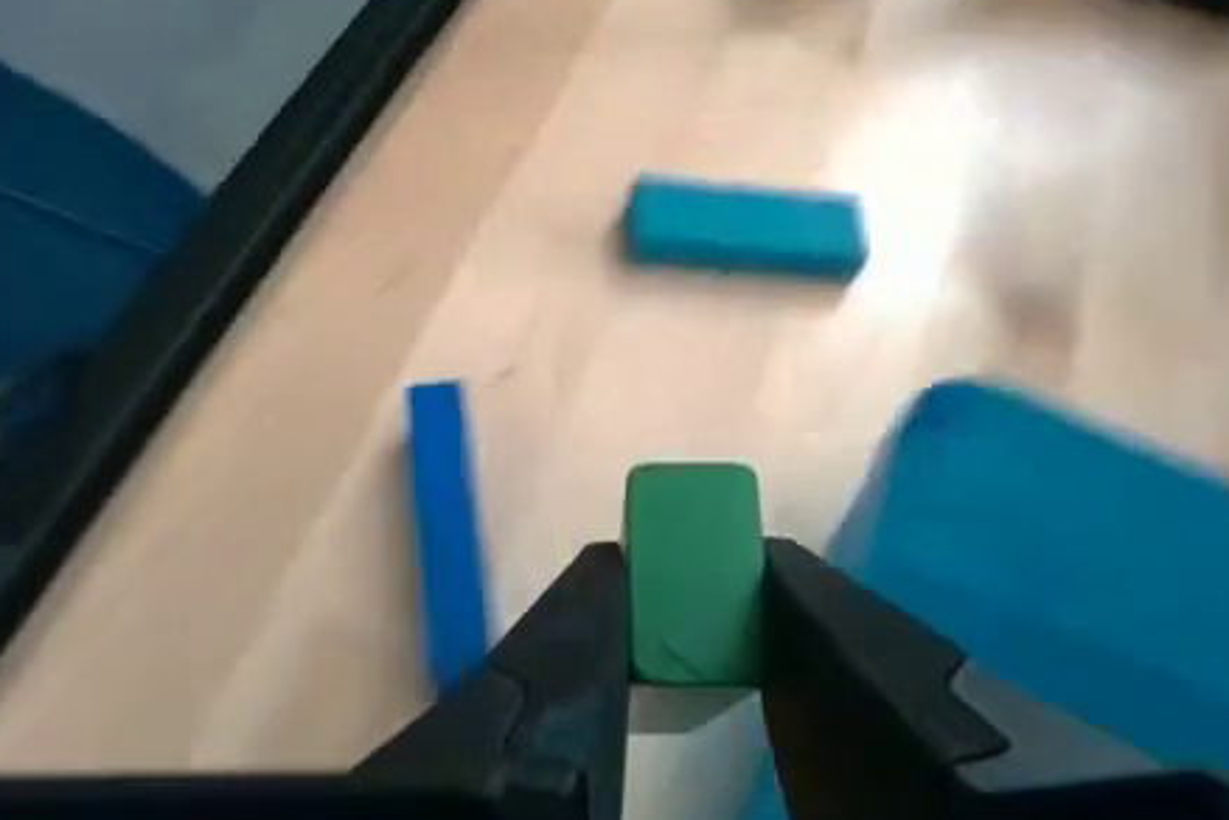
If the image is revealed gradually from the bottom up, which of the blue block at (x=697, y=223) or the green block at (x=691, y=501) appears first?
(a) the green block
(b) the blue block
(a)

Would a line sliding down from the top of the photo reach the blue block at (x=697, y=223) before the green block at (x=691, y=501)?
(a) no
(b) yes
(b)

Someone ordered these by distance from the lens, farthest first: the green block at (x=691, y=501), then the blue block at (x=697, y=223). Is that wrong or correct?
(a) wrong
(b) correct
(a)

